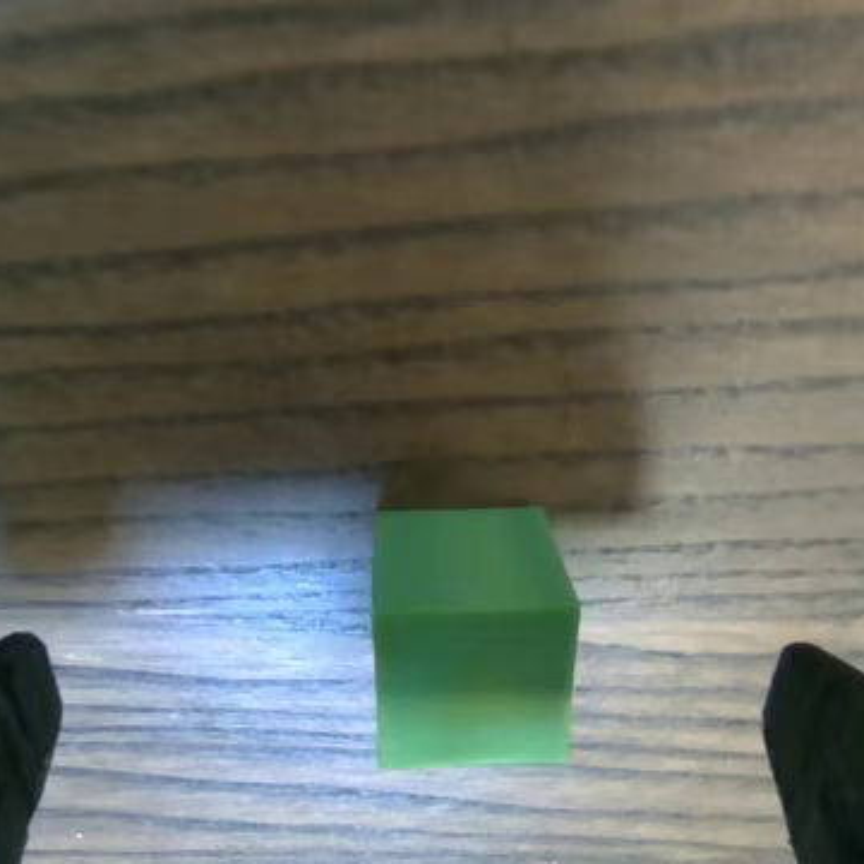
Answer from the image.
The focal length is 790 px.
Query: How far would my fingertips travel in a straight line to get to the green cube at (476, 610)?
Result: Distance is 0.5 in.
